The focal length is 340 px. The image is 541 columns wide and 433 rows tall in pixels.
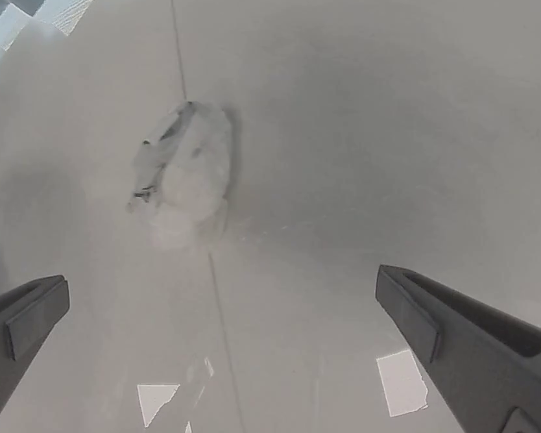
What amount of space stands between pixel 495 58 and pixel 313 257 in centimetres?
19.5

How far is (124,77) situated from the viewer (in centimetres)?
30.9

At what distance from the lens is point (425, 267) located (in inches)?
8.40

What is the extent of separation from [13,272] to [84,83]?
0.23m

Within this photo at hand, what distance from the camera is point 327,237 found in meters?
0.23

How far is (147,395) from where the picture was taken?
25.8 centimetres

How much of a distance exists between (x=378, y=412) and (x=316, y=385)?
0.04 meters

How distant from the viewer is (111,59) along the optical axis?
0.32m

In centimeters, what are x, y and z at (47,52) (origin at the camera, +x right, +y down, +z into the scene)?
(-30.9, -21.0, 36.3)

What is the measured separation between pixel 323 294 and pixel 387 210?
0.07 meters

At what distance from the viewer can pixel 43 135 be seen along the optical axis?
0.34 meters

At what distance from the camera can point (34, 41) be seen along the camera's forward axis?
37.9 cm

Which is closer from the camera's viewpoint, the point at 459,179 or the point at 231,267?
the point at 459,179

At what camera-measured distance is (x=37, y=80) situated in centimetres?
35.9

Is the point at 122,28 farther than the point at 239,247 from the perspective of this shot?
Yes

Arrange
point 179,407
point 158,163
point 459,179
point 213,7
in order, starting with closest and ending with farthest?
point 158,163 → point 459,179 → point 179,407 → point 213,7

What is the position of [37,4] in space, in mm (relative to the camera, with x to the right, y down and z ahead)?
(-338, -288, 347)

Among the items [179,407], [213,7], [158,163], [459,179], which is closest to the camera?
[158,163]

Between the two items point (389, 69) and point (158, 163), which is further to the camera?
point (389, 69)

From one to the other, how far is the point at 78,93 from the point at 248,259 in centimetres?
27.5

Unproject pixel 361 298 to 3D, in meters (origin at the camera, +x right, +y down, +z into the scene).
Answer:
(0.059, 0.054, 0.223)

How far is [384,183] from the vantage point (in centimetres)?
22.5

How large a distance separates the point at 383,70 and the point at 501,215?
130 mm
